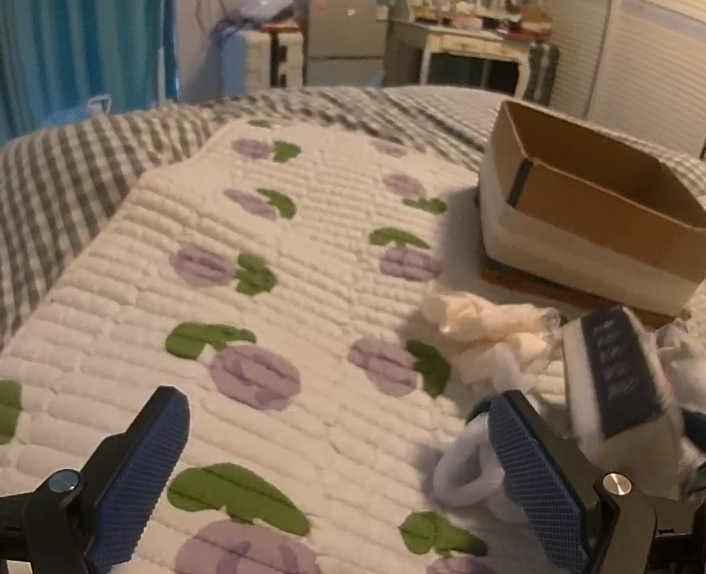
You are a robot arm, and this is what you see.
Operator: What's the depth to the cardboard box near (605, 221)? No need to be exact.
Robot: About 11 inches.
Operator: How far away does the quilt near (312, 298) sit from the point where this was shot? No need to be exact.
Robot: Depth: 11 inches.
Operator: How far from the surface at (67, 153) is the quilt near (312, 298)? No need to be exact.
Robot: My estimate is 10 inches.
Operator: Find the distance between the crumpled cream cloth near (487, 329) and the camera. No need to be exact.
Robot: I'd estimate 10 inches.
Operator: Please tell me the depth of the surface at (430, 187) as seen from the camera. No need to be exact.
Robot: The camera is 17 inches from the surface at (430, 187).
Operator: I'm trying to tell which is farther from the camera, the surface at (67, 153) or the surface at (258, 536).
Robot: My answer is the surface at (67, 153).
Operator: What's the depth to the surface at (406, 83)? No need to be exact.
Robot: Maybe 79 inches.
